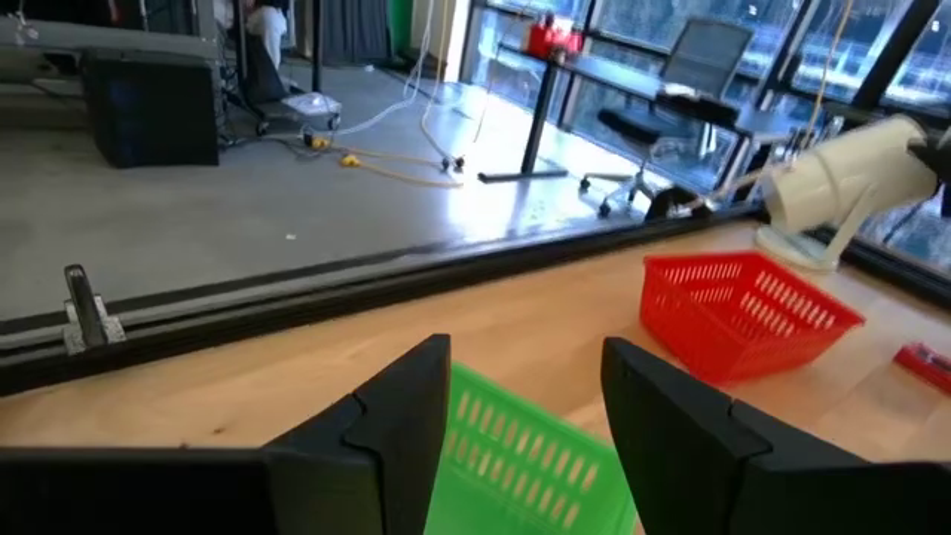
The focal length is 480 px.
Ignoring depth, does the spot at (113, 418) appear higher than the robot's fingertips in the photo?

No.

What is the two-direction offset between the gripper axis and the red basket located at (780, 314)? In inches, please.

In the tool frame, pointing the fingers straight at the red basket located at (780, 314) calls for a shift of 10.5 inches right and 5.2 inches down.

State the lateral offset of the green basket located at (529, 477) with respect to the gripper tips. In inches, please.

0.6 inches right, approximately.

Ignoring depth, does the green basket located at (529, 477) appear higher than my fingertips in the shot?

No.

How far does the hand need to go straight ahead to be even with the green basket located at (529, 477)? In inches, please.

About 3.7 inches along the axis.

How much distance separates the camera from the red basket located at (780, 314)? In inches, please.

The camera is 17.3 inches from the red basket located at (780, 314).

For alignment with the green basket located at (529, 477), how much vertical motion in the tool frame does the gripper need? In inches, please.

About 4.9 inches down.

